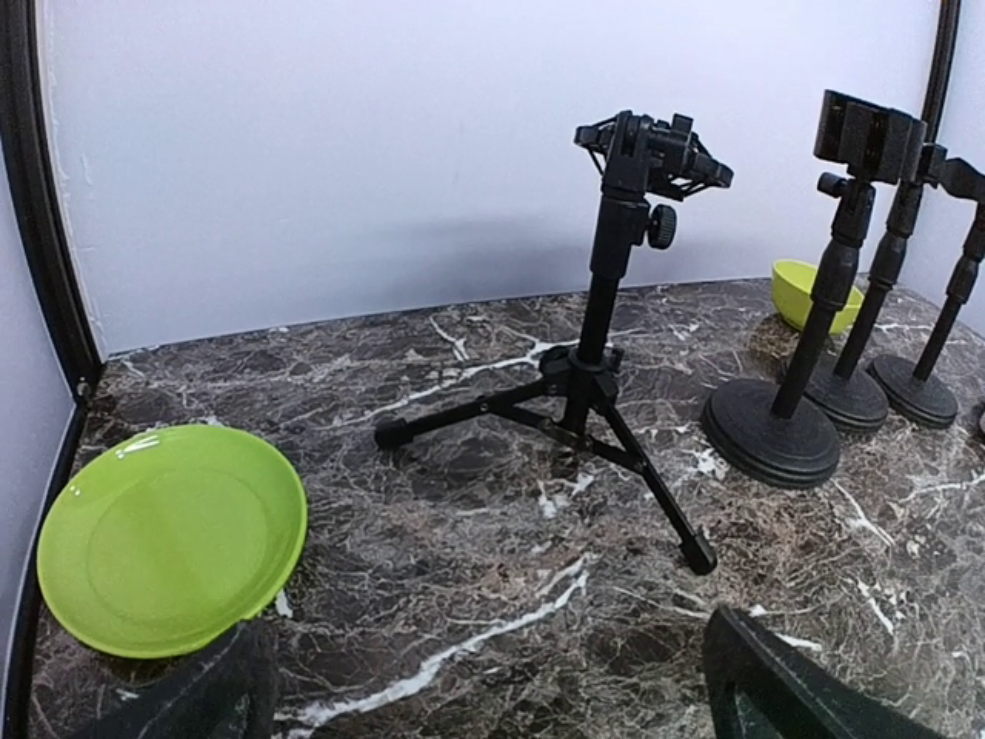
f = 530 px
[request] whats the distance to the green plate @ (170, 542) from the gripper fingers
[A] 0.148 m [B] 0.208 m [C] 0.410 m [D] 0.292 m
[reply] [B] 0.208 m
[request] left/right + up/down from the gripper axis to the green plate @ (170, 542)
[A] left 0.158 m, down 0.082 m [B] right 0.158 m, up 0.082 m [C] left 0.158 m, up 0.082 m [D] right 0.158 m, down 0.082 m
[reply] [A] left 0.158 m, down 0.082 m
